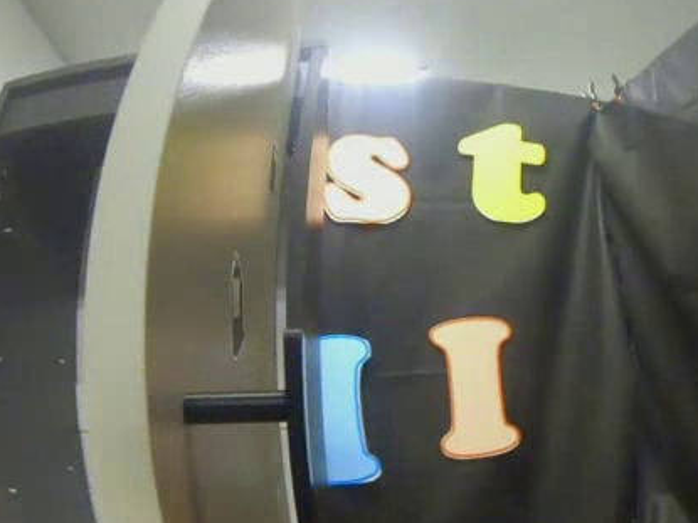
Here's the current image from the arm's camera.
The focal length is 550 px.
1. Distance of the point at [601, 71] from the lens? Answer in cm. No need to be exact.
128 cm
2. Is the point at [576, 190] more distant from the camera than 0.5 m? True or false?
true
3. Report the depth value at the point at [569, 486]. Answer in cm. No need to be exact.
90 cm
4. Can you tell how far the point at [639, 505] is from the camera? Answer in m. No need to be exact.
0.85 m
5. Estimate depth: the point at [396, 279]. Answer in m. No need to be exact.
1.05 m
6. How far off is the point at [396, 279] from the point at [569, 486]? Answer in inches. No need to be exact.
23 in
